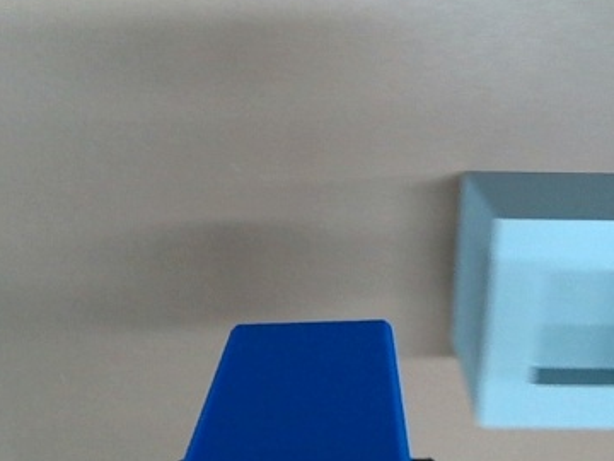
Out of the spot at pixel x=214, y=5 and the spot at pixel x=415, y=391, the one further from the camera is the spot at pixel x=415, y=391.
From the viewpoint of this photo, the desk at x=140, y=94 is 0.314 m away.
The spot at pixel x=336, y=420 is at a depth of 0.138 m.
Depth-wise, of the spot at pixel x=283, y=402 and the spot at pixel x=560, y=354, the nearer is the spot at pixel x=283, y=402.
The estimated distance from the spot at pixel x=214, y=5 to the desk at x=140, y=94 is 0.054 m.
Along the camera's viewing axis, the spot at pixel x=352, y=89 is 0.307 m out.
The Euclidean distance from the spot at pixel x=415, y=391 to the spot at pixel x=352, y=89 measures 0.165 m.
